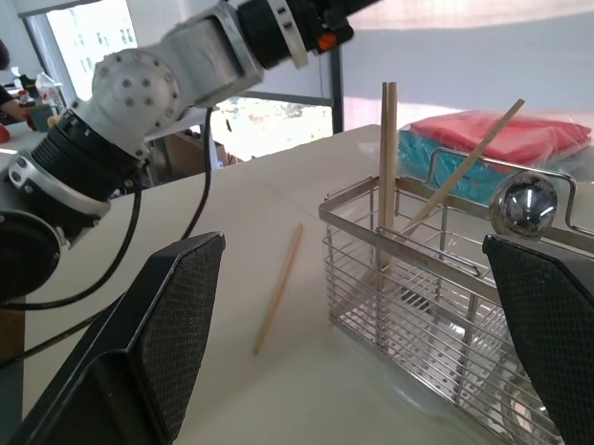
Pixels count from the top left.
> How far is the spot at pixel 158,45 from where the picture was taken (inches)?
9.5 inches
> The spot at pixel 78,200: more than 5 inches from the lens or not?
yes
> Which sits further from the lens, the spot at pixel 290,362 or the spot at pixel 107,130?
the spot at pixel 290,362
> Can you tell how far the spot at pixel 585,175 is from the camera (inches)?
22.6 inches
